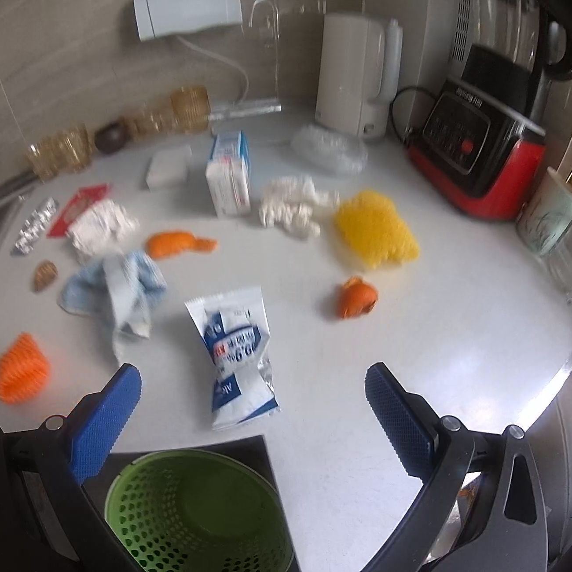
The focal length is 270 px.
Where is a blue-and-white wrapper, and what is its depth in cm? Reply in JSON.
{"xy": [236, 352], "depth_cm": 18.7}
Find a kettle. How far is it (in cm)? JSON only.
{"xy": [354, 71], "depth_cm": 31.5}
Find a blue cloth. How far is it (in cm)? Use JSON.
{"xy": [117, 291], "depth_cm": 19.2}
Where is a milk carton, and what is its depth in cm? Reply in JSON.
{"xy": [229, 176], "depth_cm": 26.7}
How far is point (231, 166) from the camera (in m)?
0.269
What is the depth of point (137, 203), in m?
0.351
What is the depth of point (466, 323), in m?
0.220
